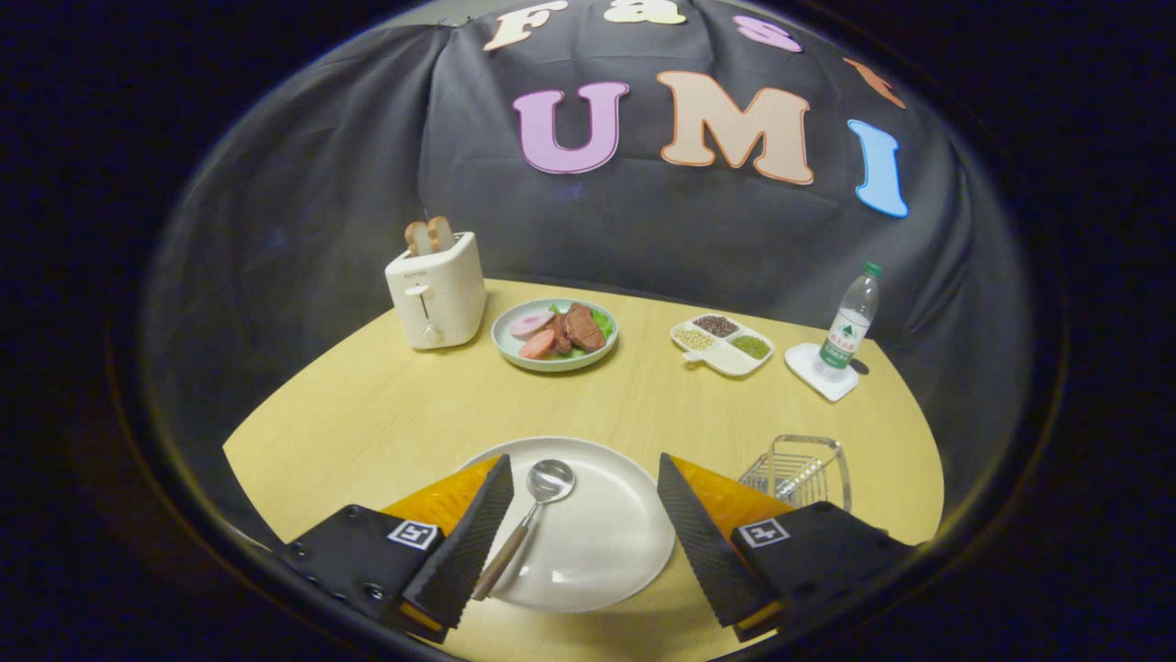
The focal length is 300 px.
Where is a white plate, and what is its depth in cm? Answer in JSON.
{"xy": [545, 364], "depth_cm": 41.8}
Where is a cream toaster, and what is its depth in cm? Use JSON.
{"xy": [435, 281], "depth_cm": 40.9}
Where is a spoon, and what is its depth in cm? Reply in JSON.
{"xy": [548, 476], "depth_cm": 26.3}
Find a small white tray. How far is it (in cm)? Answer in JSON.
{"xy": [724, 357], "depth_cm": 45.5}
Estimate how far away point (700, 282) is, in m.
0.699
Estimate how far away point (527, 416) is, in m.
0.360
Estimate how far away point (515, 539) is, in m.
0.198
